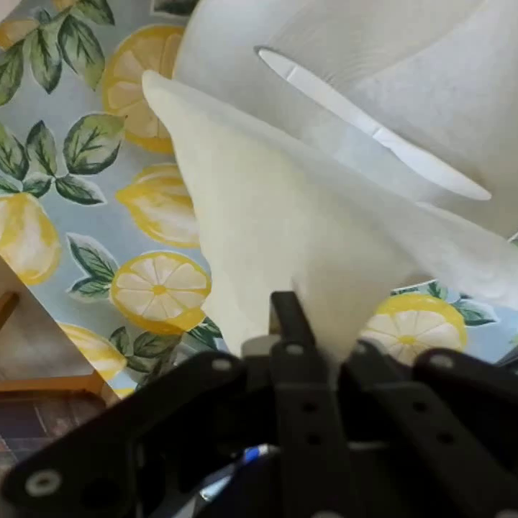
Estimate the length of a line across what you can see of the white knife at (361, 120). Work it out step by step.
Real span ≈ 15.7 cm
Opposite edges: (257, 51), (478, 199)
Span in the image = sqrt((478 - 257)^2 + (199 - 51)^2) = 266 px
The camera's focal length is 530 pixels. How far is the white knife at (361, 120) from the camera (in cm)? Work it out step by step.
Depth = focal length * real span / span in the image = 530 * 15.7 / 266 = 31.3 cm
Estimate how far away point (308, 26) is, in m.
0.288
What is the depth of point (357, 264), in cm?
15.0
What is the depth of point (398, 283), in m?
0.147
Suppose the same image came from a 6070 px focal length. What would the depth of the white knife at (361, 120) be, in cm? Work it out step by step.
Depth = focal length * real span / span in the image = 6070 * 15.7 / 266 = 358.3 cm
